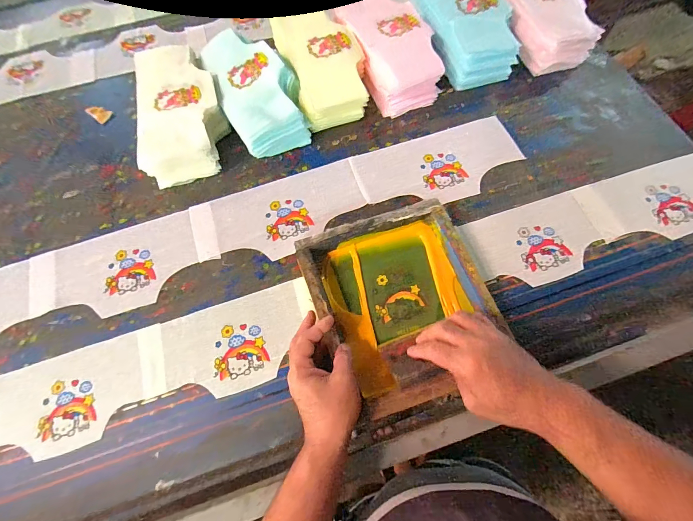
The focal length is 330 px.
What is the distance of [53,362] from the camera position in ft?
1.60

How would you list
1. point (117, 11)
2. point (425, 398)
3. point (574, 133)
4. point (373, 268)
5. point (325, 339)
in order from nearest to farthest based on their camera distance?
point (425, 398)
point (325, 339)
point (373, 268)
point (574, 133)
point (117, 11)

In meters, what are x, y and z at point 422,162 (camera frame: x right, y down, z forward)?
(0.141, -0.182, 0.605)

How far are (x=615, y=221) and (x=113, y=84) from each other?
1028mm

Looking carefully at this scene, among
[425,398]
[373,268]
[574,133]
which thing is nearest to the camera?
[425,398]

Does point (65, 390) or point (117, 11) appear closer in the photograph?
point (65, 390)

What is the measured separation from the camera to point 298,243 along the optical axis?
51.2 centimetres

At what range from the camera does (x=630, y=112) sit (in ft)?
2.08

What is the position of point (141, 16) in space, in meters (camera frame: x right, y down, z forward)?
(-0.501, -0.594, 0.813)

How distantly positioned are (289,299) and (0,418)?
17.32 inches

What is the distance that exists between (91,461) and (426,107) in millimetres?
813

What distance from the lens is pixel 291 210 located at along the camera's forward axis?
581 mm

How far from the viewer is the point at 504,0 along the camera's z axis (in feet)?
2.21

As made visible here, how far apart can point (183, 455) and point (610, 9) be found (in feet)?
8.43

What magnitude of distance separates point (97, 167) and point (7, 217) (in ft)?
0.54

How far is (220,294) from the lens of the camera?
1.757ft

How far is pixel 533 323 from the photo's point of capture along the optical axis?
496 mm

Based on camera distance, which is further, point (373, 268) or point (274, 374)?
point (373, 268)

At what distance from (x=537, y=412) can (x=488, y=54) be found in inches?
25.17

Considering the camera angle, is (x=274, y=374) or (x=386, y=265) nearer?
(x=274, y=374)

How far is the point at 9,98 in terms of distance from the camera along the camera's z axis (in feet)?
2.34

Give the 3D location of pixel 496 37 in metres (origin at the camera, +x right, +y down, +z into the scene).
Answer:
(0.290, -0.431, 0.632)

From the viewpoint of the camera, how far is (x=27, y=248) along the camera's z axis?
0.57 metres
